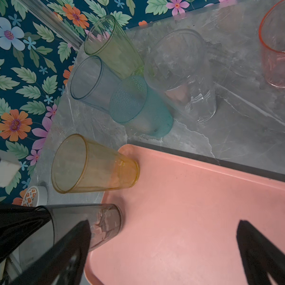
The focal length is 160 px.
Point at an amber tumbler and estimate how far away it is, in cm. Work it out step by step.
Pixel: (96, 167)
Edges: (93, 140), (96, 191)
Span in the image = sqrt((96 - 93)**2 + (191 - 140)**2) = 51 px
True span ~ 7.6 cm
Distance from the camera = focal length * true span / span in the image = 160 * 7.6 / 51 = 23.8 cm
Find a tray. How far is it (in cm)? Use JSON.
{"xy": [219, 210], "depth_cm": 25.2}
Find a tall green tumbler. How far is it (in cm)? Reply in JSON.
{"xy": [111, 44], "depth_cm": 29.2}
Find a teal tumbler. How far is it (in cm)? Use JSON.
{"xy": [140, 109], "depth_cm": 23.6}
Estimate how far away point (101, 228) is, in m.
0.269
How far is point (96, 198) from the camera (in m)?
0.385
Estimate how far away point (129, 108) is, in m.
0.248
